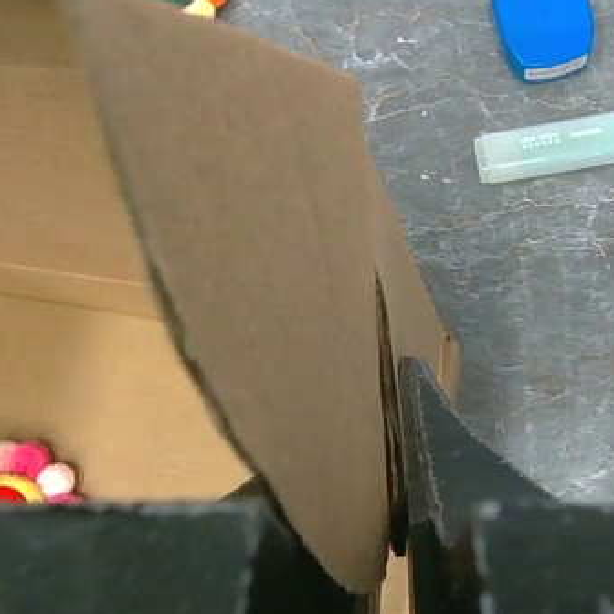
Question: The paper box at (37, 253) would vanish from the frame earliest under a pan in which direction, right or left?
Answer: Right.

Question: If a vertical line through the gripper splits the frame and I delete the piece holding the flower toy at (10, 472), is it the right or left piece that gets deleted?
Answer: Left.

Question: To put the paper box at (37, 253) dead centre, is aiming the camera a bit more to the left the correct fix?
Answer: Yes.

